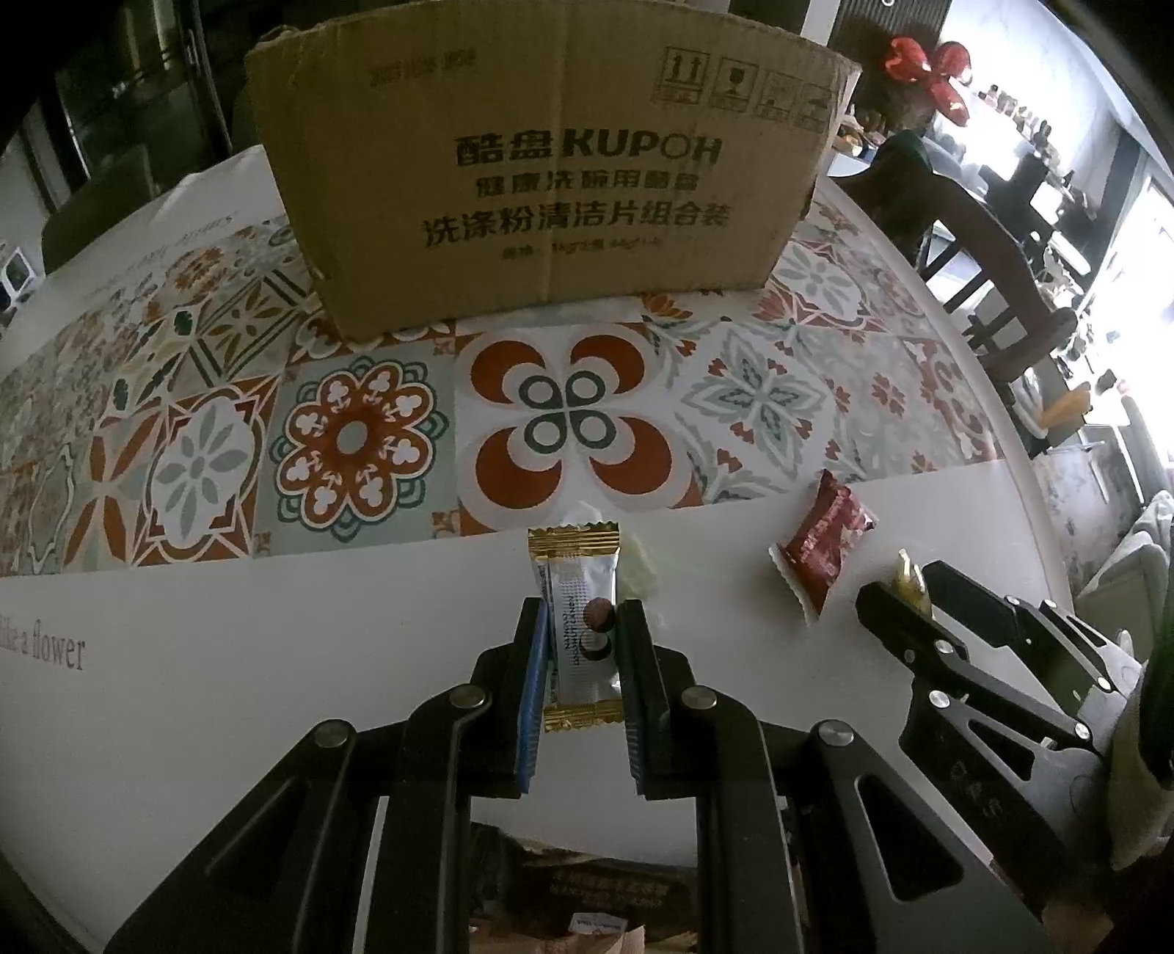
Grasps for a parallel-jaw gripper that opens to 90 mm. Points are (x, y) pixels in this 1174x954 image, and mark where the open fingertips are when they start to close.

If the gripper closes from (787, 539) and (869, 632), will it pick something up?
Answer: No

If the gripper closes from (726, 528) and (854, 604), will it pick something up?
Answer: No

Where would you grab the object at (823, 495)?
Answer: [[768, 641], [851, 468]]

